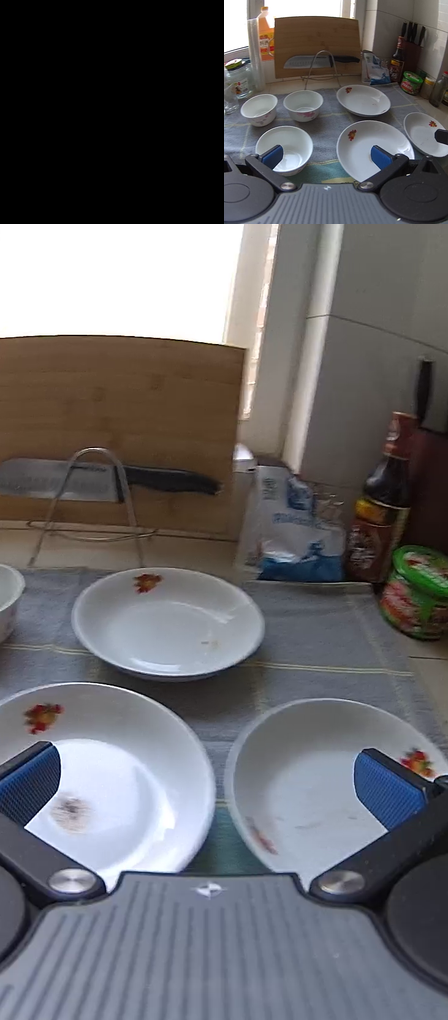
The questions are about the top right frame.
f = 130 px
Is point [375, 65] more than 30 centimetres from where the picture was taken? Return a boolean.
True

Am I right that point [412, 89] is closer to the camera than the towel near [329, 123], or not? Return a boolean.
False

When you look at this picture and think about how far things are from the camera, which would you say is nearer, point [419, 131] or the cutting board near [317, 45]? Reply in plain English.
Of point [419, 131] and the cutting board near [317, 45], the camera is closer to point [419, 131].

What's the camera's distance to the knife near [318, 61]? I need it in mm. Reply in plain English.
The estimated depth of the knife near [318, 61] from the camera is 482 millimetres.

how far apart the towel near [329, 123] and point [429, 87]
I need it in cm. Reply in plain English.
Taking depth into account, the towel near [329, 123] and point [429, 87] are 50.9 centimetres apart.

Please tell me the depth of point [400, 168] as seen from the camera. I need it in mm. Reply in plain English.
The distance from the camera to point [400, 168] is 77 millimetres.

